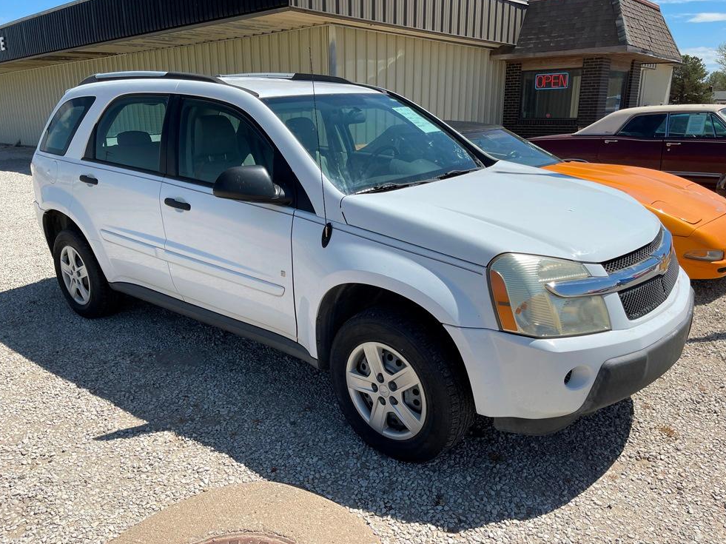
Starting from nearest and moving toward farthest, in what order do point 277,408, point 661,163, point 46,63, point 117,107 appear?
point 277,408
point 117,107
point 661,163
point 46,63

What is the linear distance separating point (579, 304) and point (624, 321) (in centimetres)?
27

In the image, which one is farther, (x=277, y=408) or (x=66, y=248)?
(x=66, y=248)

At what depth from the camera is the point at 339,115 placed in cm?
363

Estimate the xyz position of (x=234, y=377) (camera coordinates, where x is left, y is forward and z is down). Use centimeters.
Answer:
(84, 383, 69)

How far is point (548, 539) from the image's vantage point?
2.44 metres

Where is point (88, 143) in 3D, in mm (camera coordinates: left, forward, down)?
(2052, 4380, -962)

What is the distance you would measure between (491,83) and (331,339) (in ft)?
43.2

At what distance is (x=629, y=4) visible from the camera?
13790 millimetres

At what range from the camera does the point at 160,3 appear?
11130 millimetres

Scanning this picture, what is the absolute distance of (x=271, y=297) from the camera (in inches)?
128

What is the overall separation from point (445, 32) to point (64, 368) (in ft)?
32.8

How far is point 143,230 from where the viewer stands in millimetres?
3891

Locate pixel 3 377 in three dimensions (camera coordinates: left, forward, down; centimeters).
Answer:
(238, 388, 70)

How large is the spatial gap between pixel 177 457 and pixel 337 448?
2.69 feet

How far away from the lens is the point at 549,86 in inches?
570

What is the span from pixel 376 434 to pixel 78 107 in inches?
137

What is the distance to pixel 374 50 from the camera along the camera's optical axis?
11524mm

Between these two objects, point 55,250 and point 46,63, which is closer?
point 55,250

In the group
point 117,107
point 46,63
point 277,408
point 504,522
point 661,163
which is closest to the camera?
point 504,522

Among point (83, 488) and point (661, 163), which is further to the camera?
point (661, 163)

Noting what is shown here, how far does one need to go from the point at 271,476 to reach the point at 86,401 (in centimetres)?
143

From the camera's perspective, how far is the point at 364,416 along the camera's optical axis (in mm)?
3005
